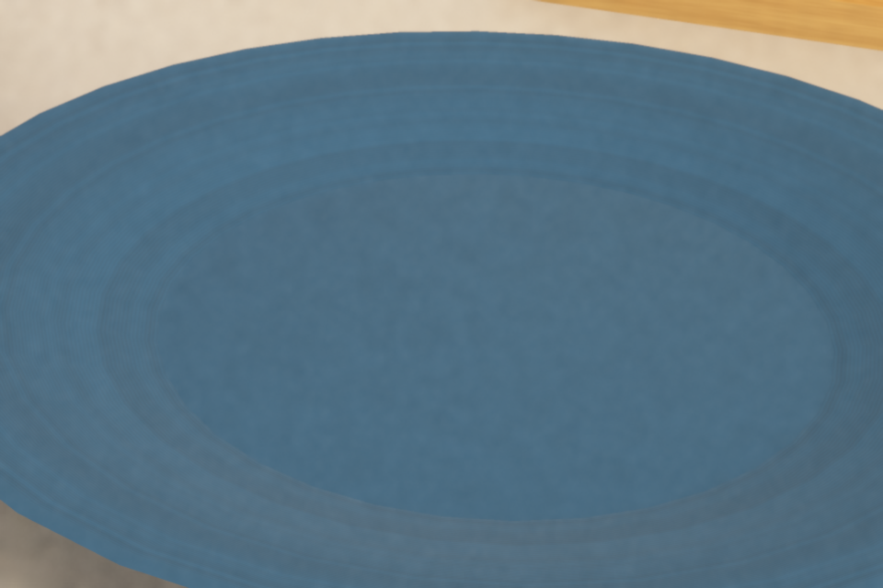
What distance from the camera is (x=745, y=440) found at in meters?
0.301

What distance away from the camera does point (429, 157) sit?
0.401 metres

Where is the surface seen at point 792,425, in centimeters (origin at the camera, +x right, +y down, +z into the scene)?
(6.6, 2.5, 30.5)

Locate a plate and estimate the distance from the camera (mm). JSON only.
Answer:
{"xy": [450, 319], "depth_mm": 336}

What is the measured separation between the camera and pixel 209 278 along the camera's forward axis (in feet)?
1.144

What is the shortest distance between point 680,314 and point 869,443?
59 mm

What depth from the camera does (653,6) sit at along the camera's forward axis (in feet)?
1.671

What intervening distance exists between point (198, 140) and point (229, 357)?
0.085 meters

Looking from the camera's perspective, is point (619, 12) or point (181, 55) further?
point (619, 12)

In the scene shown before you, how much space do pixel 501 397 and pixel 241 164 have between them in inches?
4.28

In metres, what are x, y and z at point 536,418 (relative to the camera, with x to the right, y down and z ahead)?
(0.018, 0.023, 0.305)

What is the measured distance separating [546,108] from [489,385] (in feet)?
0.392

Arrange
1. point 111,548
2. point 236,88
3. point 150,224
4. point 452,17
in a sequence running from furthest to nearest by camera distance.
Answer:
point 452,17 → point 236,88 → point 150,224 → point 111,548

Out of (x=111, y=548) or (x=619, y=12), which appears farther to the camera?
(x=619, y=12)

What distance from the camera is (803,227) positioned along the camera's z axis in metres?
0.369

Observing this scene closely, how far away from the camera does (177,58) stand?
0.470 m

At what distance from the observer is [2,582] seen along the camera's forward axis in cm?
26.7

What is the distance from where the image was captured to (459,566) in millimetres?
254
